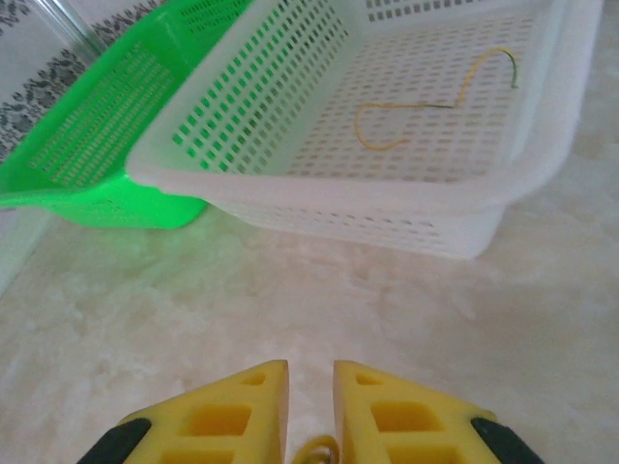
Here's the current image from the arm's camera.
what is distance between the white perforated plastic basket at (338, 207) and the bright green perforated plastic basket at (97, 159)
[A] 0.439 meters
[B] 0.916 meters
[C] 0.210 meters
[A] 0.439 meters
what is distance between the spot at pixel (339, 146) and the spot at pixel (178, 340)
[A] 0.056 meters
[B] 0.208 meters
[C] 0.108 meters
[B] 0.208 meters
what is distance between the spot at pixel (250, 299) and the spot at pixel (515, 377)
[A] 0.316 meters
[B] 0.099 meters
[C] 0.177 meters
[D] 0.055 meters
[C] 0.177 meters
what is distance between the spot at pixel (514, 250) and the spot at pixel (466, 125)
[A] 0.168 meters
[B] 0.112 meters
[B] 0.112 meters
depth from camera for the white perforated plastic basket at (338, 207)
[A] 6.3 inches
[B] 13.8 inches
[A] 6.3 inches
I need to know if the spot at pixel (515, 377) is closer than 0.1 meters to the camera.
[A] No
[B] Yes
[A] No
